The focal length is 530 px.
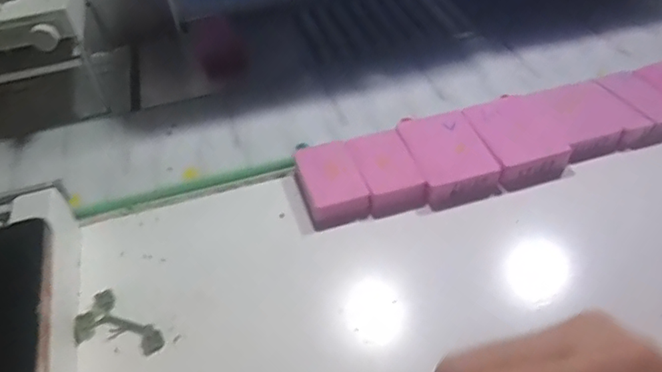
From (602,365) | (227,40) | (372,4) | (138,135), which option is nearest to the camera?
(602,365)

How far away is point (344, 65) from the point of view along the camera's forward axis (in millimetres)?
544

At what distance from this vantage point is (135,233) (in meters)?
0.41

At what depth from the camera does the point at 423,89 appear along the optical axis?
49.6 centimetres

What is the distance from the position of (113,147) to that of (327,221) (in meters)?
0.21

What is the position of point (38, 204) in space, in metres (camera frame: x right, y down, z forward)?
(-0.211, 0.013, 0.384)

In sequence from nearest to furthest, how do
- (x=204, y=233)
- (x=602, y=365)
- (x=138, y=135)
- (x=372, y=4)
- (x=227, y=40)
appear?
(x=602, y=365) → (x=204, y=233) → (x=138, y=135) → (x=227, y=40) → (x=372, y=4)

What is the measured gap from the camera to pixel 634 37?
0.50 metres

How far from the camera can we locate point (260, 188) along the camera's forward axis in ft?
1.44

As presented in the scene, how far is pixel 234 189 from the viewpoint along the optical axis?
43.8 centimetres

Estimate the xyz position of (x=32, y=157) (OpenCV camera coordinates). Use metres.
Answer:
(-0.262, -0.025, 0.466)

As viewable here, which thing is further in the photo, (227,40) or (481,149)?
(227,40)

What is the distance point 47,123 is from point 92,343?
0.32 m

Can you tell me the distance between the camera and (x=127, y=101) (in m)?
0.52

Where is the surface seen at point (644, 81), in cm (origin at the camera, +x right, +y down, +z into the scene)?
(26.4, -8.8, 44.7)

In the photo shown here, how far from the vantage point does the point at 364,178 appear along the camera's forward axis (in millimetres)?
410

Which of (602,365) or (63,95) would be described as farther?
(63,95)

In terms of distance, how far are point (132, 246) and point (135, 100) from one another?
0.634ft

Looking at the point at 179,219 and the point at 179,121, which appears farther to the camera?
the point at 179,121

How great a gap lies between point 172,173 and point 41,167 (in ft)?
0.38

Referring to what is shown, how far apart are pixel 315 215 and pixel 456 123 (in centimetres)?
14.4

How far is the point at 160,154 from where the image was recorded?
45.8cm

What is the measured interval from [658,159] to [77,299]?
0.46m
